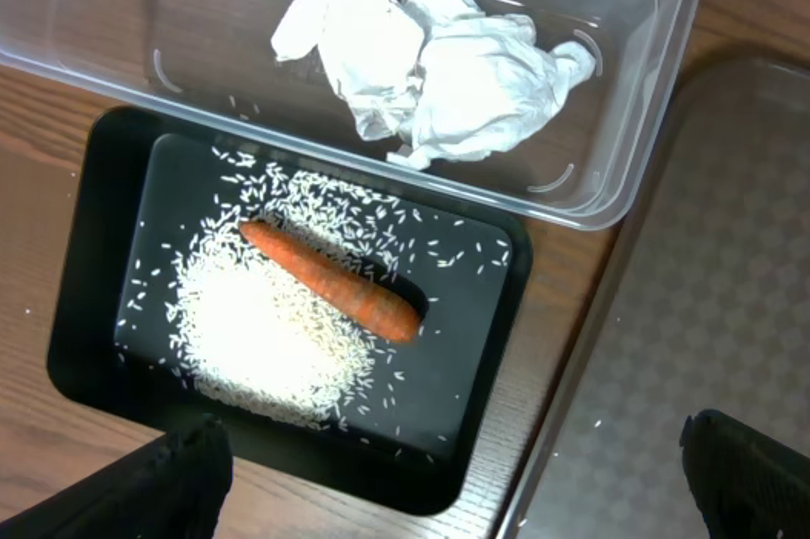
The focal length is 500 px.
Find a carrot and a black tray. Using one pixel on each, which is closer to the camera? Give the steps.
Carrot: pixel (365, 301), depth ≈ 30.0 cm
Black tray: pixel (152, 169), depth ≈ 33.3 cm
Depths: 30.0 < 33.3
Closer: carrot
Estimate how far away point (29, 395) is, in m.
0.362
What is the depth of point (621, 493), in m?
0.321
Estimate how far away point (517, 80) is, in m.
0.280
